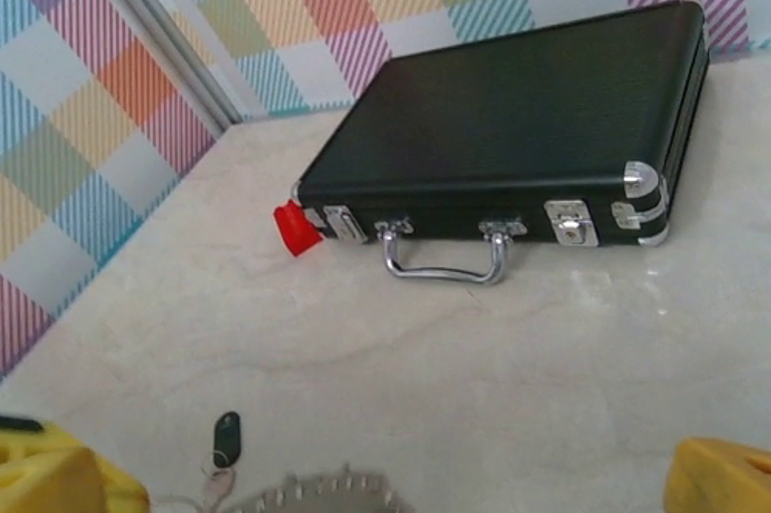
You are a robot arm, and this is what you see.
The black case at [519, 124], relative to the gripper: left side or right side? right
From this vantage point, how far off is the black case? about 43.4 cm
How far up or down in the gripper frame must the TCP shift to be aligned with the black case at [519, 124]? down 3.9 cm
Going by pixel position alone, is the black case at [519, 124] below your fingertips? no
